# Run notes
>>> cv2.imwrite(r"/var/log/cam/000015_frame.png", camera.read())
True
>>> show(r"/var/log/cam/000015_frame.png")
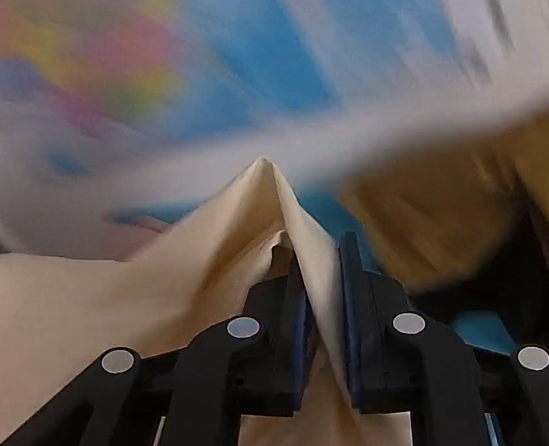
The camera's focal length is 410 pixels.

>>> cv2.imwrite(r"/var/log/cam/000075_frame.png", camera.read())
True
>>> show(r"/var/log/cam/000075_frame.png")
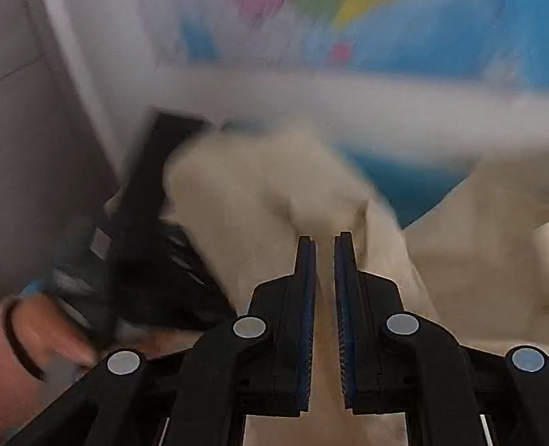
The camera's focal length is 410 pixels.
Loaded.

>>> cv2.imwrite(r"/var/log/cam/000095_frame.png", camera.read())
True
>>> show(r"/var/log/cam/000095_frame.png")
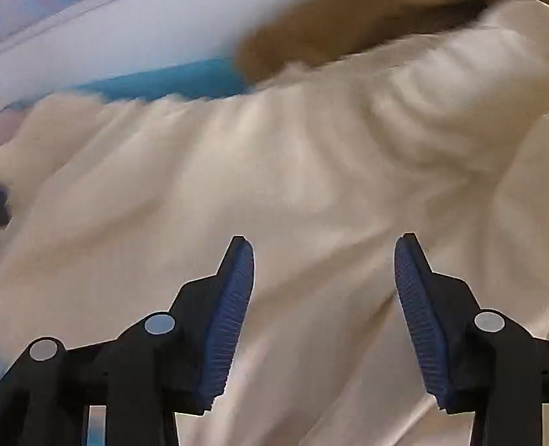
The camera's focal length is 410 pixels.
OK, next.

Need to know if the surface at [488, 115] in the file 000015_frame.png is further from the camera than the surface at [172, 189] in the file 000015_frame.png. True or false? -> false
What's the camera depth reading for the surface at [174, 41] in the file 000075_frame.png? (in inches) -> around 23.9 inches
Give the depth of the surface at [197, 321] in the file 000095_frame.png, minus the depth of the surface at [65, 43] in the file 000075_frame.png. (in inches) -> -38.5 inches
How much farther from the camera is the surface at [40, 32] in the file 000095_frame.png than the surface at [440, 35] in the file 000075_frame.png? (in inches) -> 4.0 inches
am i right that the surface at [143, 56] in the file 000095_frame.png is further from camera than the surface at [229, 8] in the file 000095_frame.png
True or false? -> true
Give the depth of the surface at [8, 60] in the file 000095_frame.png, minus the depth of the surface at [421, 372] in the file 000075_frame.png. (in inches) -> 15.1 inches
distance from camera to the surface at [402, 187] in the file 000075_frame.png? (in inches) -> around 16.9 inches
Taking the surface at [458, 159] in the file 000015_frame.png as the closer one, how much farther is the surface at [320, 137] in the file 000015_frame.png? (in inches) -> around 2.5 inches
